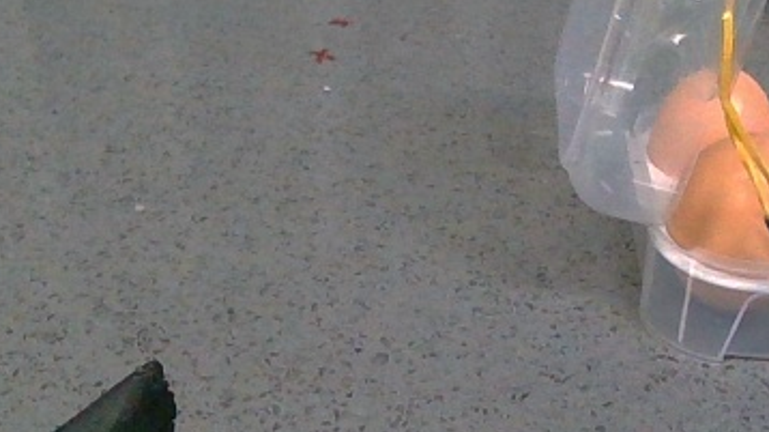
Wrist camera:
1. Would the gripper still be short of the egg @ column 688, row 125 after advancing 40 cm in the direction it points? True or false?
false
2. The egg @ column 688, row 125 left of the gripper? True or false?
false
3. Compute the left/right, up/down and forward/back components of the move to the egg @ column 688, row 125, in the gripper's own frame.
right 6.7 cm / down 4.0 cm / forward 16.8 cm
